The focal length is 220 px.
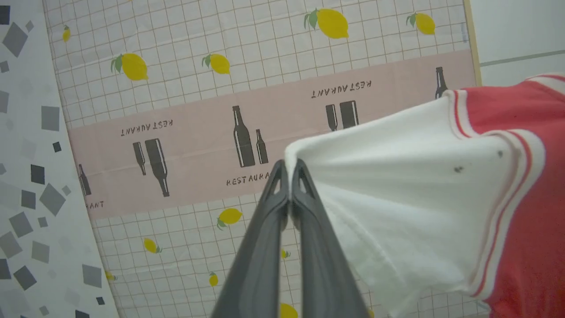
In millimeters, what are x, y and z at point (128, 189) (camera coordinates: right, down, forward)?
(-476, 118, 653)

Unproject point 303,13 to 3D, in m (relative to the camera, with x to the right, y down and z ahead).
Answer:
(0.061, -0.387, 0.594)

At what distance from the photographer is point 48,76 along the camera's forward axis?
0.620m

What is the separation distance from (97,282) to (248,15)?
97.8 centimetres

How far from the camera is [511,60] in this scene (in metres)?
0.755

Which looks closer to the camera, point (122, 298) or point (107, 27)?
point (107, 27)

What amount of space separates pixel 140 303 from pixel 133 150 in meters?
0.513

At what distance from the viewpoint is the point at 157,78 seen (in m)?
0.617

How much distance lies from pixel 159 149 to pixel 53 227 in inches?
18.63

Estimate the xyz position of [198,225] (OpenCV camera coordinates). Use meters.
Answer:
(-0.254, 0.225, 0.653)

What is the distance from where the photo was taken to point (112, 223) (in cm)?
66.5

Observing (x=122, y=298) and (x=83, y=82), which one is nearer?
(x=83, y=82)

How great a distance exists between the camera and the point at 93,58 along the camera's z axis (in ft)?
2.009

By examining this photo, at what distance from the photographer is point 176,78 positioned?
0.616m

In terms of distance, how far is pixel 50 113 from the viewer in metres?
0.632

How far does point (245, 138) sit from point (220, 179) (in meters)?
0.147

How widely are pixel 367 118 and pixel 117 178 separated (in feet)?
2.523

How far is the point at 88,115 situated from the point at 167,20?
1.227 feet

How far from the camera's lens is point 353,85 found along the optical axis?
60.9 cm

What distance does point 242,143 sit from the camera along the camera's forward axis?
629 millimetres
